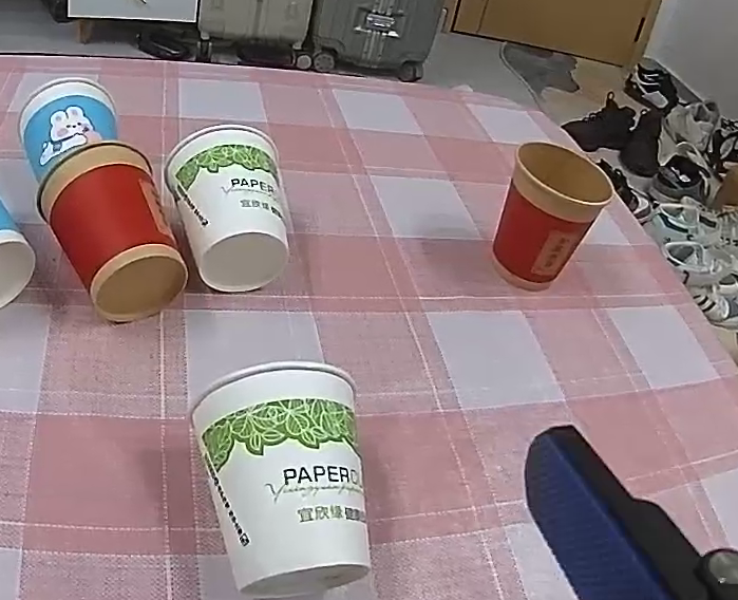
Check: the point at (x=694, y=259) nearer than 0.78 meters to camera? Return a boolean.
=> False
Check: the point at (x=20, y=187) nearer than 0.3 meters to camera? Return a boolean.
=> False
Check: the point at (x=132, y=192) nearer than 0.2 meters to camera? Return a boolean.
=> False
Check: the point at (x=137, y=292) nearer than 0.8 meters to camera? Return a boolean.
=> True
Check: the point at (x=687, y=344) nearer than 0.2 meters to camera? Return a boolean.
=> False
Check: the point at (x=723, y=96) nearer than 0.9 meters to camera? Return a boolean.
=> False
